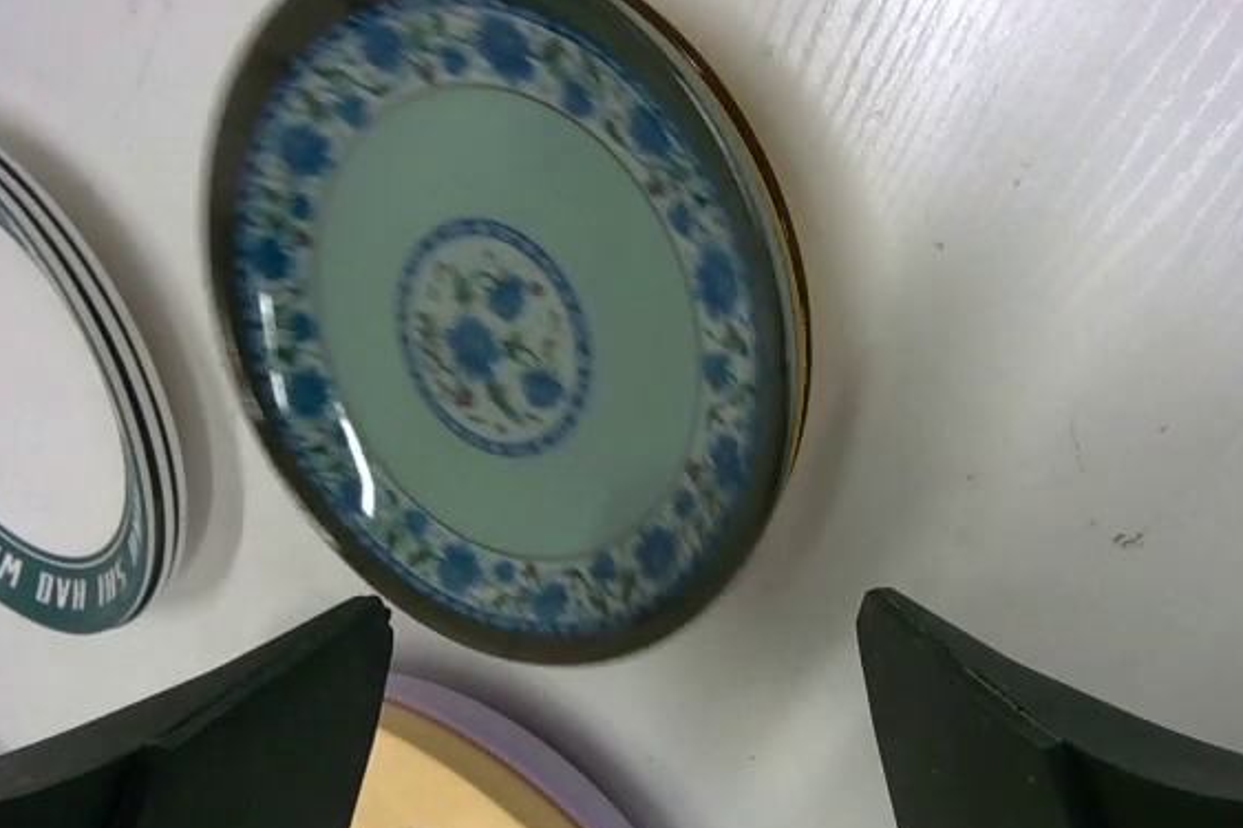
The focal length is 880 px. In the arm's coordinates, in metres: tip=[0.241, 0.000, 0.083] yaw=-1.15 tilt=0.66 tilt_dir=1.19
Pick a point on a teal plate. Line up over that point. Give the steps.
Teal plate: pixel (500, 285)
Where the gripper would land: (720, 518)
Offset right in the picture ≈ -0.053 m
Offset up in the picture ≈ 0.043 m
Picture right, in the arm's axes = (cos(yaw), sin(yaw)) = (cos(-1.15), sin(-1.15)) = (0.408, -0.913)
Picture up, in the arm's axes = (-sin(yaw), cos(yaw)) = (0.913, 0.408)
Move = offset right × picture right + offset up × picture up = -0.053 × (0.408, -0.913) + 0.043 × (0.913, 0.408) = (0.018, 0.066) m
New position = tip + move = (0.241, 0.000) + (0.018, 0.066) = (0.259, 0.066) m
Distance to move = √(0.018² + 0.066²) = 0.068 m
Lined up already (within 0.02 m)? 0.068 ≥ 0.02, so no
